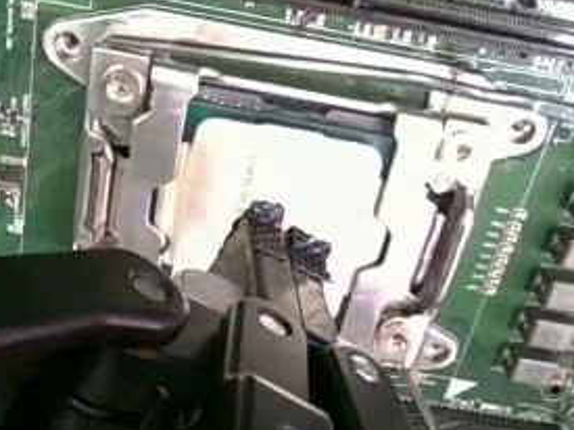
In the depth comparison of the cpu cover near (134, 107) and the spot at (506, 376), the closer one is the cpu cover near (134, 107).
The camera sees the spot at (163, 297) at a depth of 11cm.
The distance between the lens and the spot at (512, 395) is 21cm.
Depth-wise, of the spot at (282, 322) and the spot at (433, 412), the nearer is the spot at (282, 322).
The straight-line distance between the spot at (341, 111) and the cpu cover near (134, 107) is 4cm.
